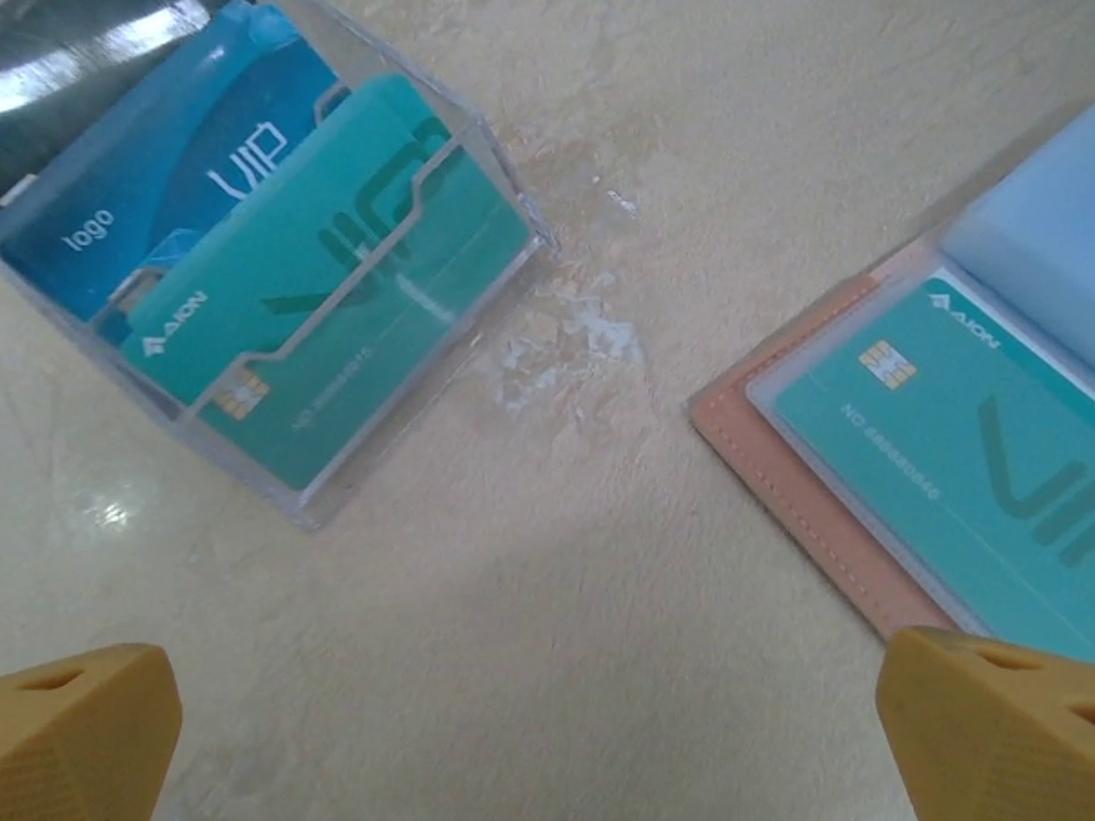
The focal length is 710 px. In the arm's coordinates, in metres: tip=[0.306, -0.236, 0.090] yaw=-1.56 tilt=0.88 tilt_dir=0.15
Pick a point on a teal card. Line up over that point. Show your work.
Teal card: pixel (957, 440)
Spot straight below the gripper: (573, 689)
Offset right in the image ≈ 0.088 m
Offset up in the image ≈ 0.051 m
Image right, in the arm's axes = (cos(yaw), sin(yaw)) = (cos(-1.56), sin(-1.56)) = (0.011, -1.000)
Image up, in the arm's axes = (-sin(yaw), cos(yaw)) = (1.000, 0.011)
Move = offset right * image right + offset up * image up = 0.088 * (0.011, -1.000) + 0.051 * (1.000, 0.011) = (0.052, -0.087) m
Target = tip + move = (0.306, -0.236) + (0.052, -0.087) = (0.358, -0.323) m
Distance to move = sqrt(0.052^2 + (-0.087)^2) = 0.101 m
Lined up before moving (within 0.02 m)? 0.101 >= 0.02, so no
